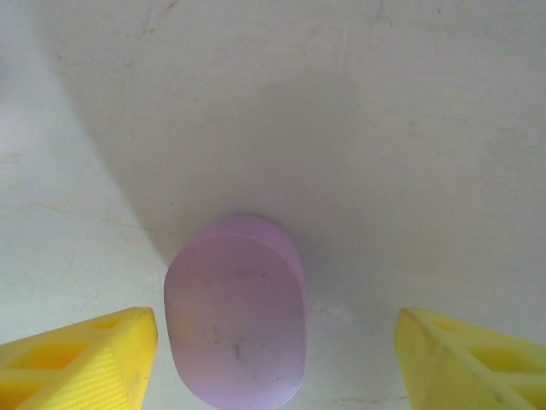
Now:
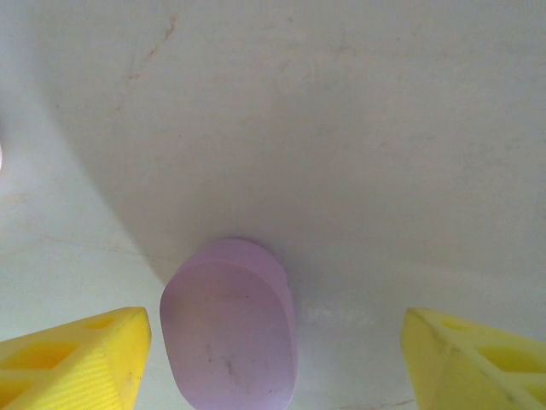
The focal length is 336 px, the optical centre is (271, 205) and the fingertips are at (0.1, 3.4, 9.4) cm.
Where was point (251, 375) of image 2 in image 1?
[259, 360]
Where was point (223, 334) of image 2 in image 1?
[235, 314]
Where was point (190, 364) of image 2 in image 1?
[194, 346]
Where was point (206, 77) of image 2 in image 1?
[229, 37]
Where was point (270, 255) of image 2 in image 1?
[284, 234]
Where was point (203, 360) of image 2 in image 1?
[208, 341]
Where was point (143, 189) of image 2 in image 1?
[150, 156]
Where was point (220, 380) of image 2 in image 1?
[226, 364]
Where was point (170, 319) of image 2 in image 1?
[174, 296]
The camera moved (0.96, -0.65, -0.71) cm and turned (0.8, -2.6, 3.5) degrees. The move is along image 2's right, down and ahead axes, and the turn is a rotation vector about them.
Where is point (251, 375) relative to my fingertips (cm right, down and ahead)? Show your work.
In image 1: (259, 360)
Lens distortion: small
With the camera's turn undone = (259, 360) rotated by (-0.8, 2.6, -3.5) degrees = (284, 366)
Shift in x = 284 − 251 = 33 px
Pixels from centre = 284 − 271 = 13 px
Depth = (focal length × move right − pixels from centre × move ahead) ÷ shift = (336 × 0.96 − 13 × (-0.71)) ÷ 33 = (322.56 − (-9.23)) ÷ 33 = 331.79 ÷ 33 = 10.1 cm
Right of the camera = (x − centre x) × depth ÷ focal length = (251 − 271) × 10.1 ÷ 336 = -0.6 cm
Down from the camera = (y − centre y) × depth ÷ focal length = (375 − 205) × 10.1 ÷ 336 = 5.1 cm
Offset = (right, down, depth) − fingertips = (-0.6, 5.1, 10.1) − (0.1, 3.4, 9.4) = (-0.7, 1.7, 0.7) cm
Between the fingers? no
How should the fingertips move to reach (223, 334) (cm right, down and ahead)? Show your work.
In image 1: (235, 314)
Lens distortion: small
With the camera's turn undone = (235, 314) rotated by (-0.8, 2.6, -3.5) degrees = (257, 320)
Shift in x = 257 − 223 = 34 px
Pixels from centre = 257 − 271 = -14 px
Depth = (focal length × move right − pixels from centre × move ahead) ÷ shift = (336 × 0.96 − (-14) × (-0.71)) ÷ 34 = (322.56 − 9.94) ÷ 34 = 312.62 ÷ 34 = 9.2 cm
Right of the camera = (x − centre x) × depth ÷ focal length = (223 − 271) × 9.2 ÷ 336 = -1.3 cm
Down from the camera = (y − centre y) × depth ÷ focal length = (334 − 205) × 9.2 ÷ 336 = 3.5 cm
Offset = (right, down, depth) − fingertips = (-1.3, 3.5, 9.2) − (0.1, 3.4, 9.4) = (-1.4, 0.1, -0.2) cm
Between the fingers? yes
